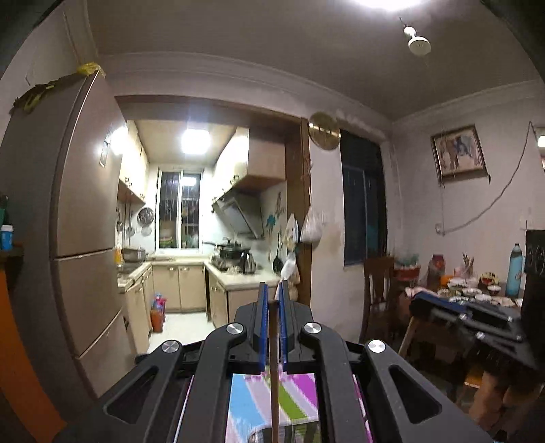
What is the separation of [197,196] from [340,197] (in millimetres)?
2513

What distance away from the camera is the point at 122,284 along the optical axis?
4.214 ft

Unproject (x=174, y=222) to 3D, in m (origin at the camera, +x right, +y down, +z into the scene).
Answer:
(-1.609, -0.157, 3.212)

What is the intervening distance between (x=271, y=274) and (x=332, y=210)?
2.802 ft

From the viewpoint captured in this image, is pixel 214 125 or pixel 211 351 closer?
pixel 211 351

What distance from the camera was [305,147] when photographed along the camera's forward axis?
1.56m

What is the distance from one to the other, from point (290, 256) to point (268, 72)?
1.55 meters

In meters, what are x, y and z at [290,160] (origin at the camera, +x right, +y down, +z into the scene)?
(0.157, -0.615, 1.729)

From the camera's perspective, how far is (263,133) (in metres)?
1.72

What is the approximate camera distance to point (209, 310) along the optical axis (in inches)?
106.69

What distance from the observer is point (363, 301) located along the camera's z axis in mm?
1844

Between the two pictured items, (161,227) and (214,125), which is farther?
(161,227)

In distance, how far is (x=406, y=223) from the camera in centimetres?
206.3

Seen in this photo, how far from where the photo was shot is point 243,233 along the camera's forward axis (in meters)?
2.69

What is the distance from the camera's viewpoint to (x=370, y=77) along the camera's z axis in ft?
4.41

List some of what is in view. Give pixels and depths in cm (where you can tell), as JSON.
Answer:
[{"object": "striped tablecloth", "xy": [252, 402], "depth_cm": 42.9}, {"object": "dining table", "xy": [511, 302]}]

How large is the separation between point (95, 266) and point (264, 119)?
1.52 metres

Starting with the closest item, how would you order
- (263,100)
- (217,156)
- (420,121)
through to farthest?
(263,100) < (420,121) < (217,156)
